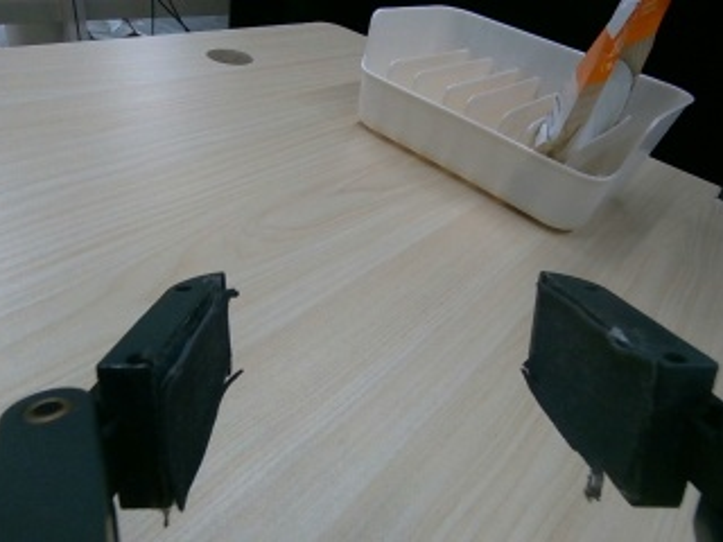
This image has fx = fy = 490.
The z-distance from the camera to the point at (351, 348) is 0.24 m.
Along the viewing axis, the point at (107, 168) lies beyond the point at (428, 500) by 0.13 m.
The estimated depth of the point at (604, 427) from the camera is 0.08 m.
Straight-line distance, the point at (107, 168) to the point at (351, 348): 0.21 m.
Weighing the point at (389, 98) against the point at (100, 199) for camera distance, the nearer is the point at (100, 199).
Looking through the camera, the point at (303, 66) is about 0.54 m away.
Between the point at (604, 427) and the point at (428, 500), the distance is 0.13 m.
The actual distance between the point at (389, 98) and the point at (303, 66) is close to 0.19 m.
